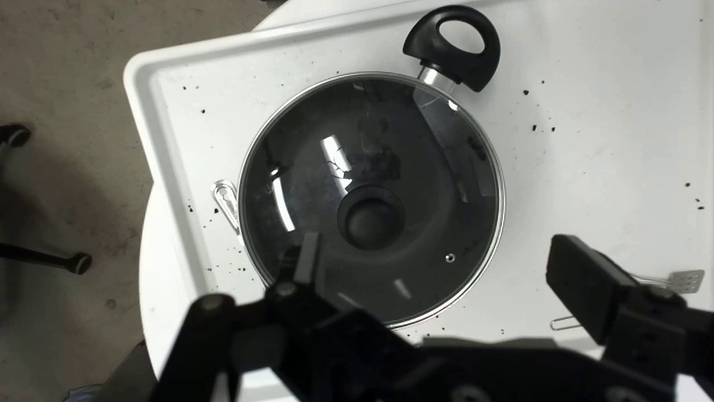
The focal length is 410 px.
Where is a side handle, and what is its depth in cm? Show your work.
Pixel: (479, 61)
Opposite edges: (419, 20), (497, 64)
Apparent size = √((497 - 419)² + (64 - 20)²) = 90 px
Physical size ≈ 7.5 cm
Distance from the camera = focal length · physical size / apparent size = 410 · 7.5 / 90 = 34.2 cm
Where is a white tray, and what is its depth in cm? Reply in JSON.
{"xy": [607, 128], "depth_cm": 47.0}
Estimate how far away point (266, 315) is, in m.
0.112
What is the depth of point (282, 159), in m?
0.440
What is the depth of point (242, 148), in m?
0.487
